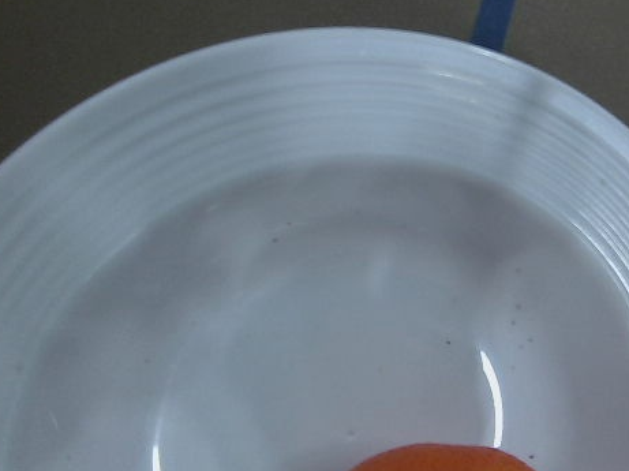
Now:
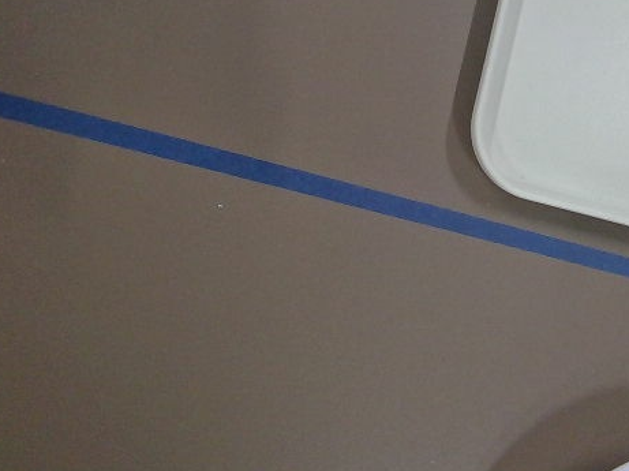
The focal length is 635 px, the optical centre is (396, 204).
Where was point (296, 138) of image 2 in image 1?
out of view
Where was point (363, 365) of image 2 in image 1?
out of view
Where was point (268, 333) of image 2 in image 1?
out of view
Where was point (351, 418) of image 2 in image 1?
out of view
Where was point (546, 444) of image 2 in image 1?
[88, 41]
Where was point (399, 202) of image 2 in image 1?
out of view
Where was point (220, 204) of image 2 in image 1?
out of view
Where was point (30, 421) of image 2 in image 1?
out of view
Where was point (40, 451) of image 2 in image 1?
out of view
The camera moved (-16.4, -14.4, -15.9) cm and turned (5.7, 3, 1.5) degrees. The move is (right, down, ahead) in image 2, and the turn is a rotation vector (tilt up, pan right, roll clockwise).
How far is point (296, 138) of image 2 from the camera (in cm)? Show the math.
In image 1: out of view, so can't triangulate
Depth by eye ≈ 28.8 cm
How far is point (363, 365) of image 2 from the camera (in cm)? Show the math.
In image 1: out of view, so can't triangulate
Depth by eye ≈ 29.6 cm
